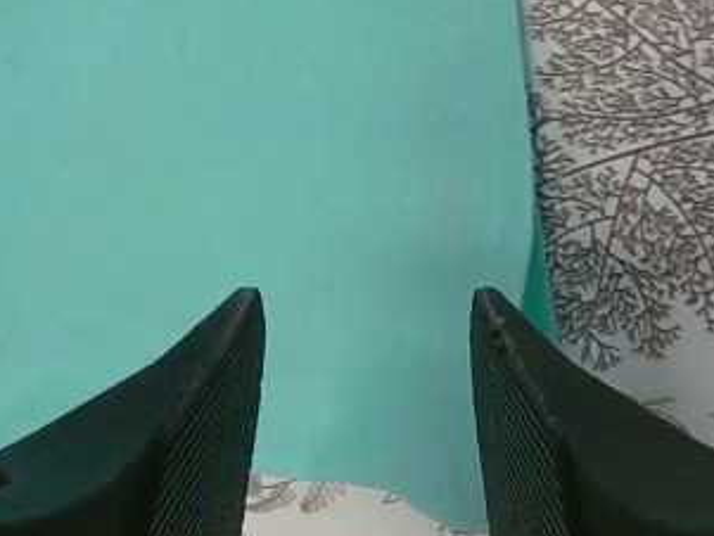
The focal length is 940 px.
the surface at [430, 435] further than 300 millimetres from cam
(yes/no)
no
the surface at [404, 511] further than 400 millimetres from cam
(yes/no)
no
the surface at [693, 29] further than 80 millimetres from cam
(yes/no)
yes
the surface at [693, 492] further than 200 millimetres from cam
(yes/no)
no
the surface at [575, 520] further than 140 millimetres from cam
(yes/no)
no
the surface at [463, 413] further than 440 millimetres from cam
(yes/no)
no
